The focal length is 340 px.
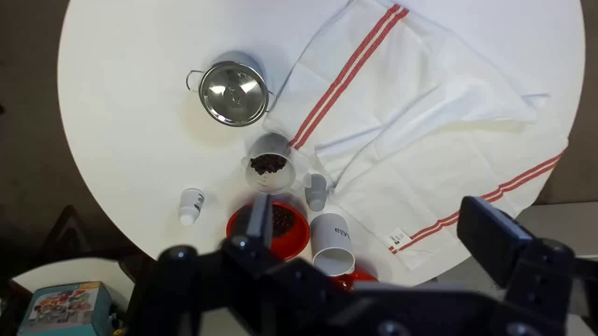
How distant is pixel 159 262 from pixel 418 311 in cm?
7.4

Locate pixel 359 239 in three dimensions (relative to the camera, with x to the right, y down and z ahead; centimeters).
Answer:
(13.3, 15.7, 76.2)

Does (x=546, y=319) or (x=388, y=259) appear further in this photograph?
(x=388, y=259)

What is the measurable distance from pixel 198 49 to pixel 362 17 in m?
0.256

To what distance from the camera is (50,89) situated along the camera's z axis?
4.023ft

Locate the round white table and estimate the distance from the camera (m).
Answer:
(125,93), 0.569 m

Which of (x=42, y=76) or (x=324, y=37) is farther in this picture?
(x=42, y=76)

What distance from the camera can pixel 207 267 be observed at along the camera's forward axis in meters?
0.108

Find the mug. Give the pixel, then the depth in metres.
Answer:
[330,233], 0.679 metres

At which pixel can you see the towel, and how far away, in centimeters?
[416,172], 67.3 centimeters

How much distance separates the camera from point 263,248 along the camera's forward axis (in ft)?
0.368

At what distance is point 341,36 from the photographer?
1.734 ft

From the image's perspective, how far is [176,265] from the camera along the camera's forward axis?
101mm

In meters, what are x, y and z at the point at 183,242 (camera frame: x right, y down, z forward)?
(-0.253, 0.160, 0.746)

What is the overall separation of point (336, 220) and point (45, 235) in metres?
1.545

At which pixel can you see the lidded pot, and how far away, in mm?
[233, 96], 505 mm

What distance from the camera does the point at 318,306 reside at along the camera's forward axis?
0.082 meters

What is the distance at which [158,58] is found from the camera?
0.541 meters

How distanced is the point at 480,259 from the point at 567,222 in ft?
6.080

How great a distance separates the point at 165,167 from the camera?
0.645 meters

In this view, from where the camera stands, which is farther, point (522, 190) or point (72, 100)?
point (522, 190)
